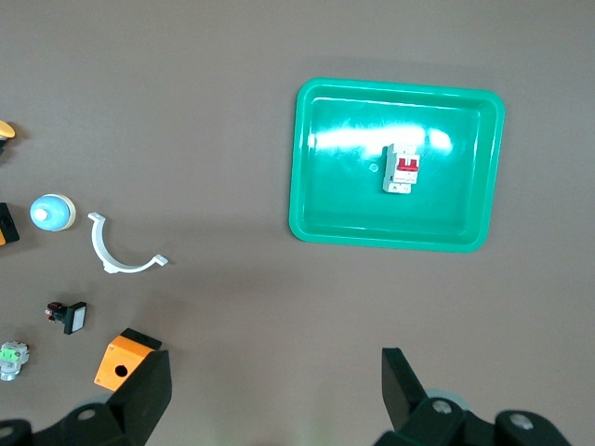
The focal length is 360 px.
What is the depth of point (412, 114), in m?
0.595
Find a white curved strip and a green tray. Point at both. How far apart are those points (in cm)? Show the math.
White curved strip: pixel (112, 265), depth ≈ 62.1 cm
Green tray: pixel (348, 120), depth ≈ 59.8 cm
Difference across the image ≈ 47.2 cm
Depth difference = 62.1 - 59.8 = 2.3 cm
Total distance = sqrt(difference across the image^2 + depth difference^2) = sqrt(47.2^2 + 2.3^2) = 47.3 cm
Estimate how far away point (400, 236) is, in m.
0.609
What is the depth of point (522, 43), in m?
0.577
